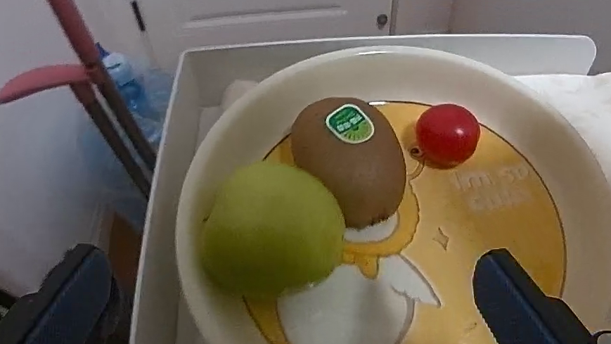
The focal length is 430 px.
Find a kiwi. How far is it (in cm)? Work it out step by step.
Pixel: (348, 160)
Edge pixels: (311, 104), (397, 209)
Apparent size = √((397 - 311)² + (209 - 104)²) = 136 px
Physical size ≈ 6.0 cm
Distance = focal length × physical size / apparent size = 430 × 6.0 / 136 = 19.0 cm
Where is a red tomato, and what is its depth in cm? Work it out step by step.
Pixel: (447, 131)
Edge pixels: (445, 104), (452, 167)
Apparent size = √((452 - 445)² + (167 - 104)²) = 63 px
Physical size ≈ 3.1 cm
Distance = focal length × physical size / apparent size = 430 × 3.1 / 63 = 21.2 cm
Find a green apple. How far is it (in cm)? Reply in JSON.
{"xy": [272, 231], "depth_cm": 14.4}
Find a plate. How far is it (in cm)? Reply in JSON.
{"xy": [589, 188], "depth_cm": 17.1}
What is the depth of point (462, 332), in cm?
15.6
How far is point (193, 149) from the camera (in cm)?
21.8
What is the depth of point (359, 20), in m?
1.252
